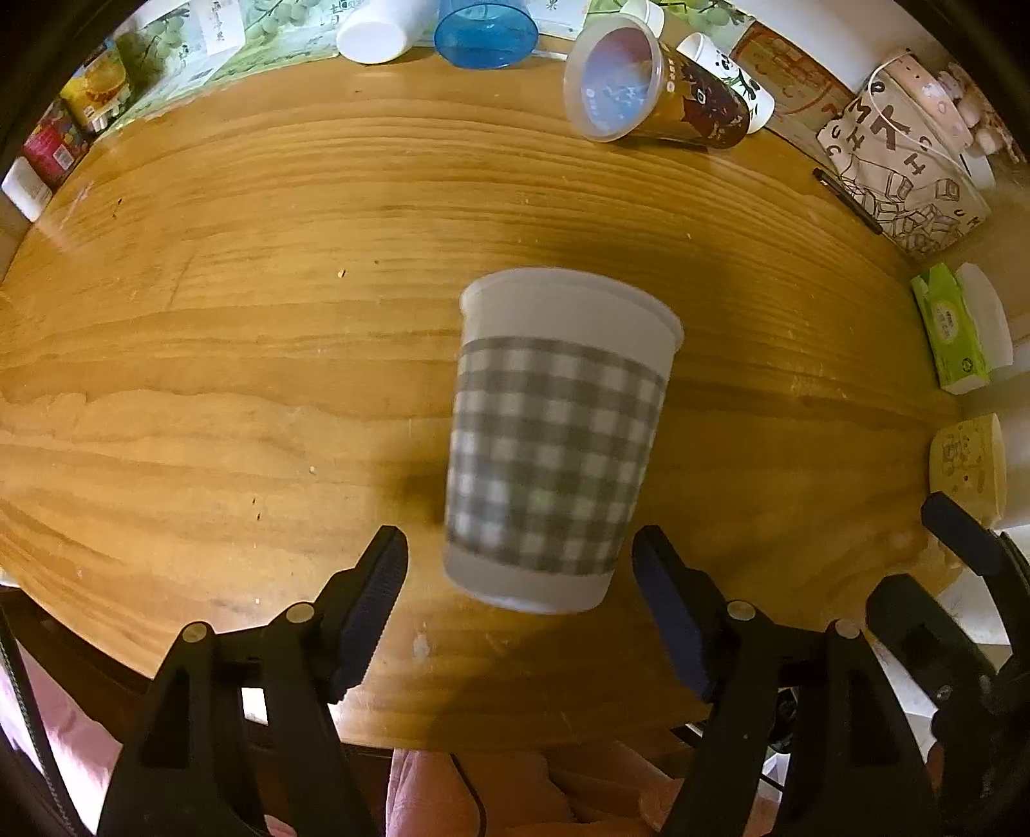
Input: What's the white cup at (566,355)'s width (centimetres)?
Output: 5.2 cm
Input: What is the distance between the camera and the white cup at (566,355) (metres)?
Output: 0.088 m
